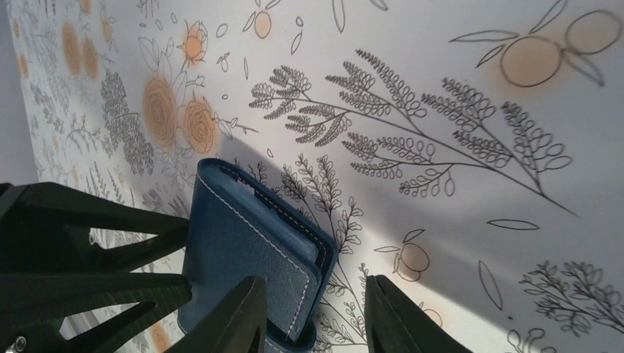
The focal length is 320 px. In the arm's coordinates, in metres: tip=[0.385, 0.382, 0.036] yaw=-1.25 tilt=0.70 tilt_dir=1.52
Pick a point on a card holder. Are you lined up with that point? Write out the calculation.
Card holder: at (254, 238)
Spot straight below the gripper: (360, 264)
Error right in the image ≈ -0.035 m
Error up in the image ≈ 0.006 m
Image right, in the arm's axes = (cos(yaw), sin(yaw)) = (cos(-1.25), sin(-1.25)) = (0.315, -0.949)
Image up, in the arm's axes = (-sin(yaw), cos(yaw)) = (0.949, 0.315)
Move = error right × image right + error up × image up = -0.035 × (0.315, -0.949) + 0.006 × (0.949, 0.315) = (-0.005, 0.035) m
Target = tip + move = (0.385, 0.382) + (-0.005, 0.035) = (0.380, 0.417) m
Distance to move = √((-0.005)² + 0.035²) = 0.035 m
Lined up (within 0.02 m)? 0.035 ≥ 0.02, so no
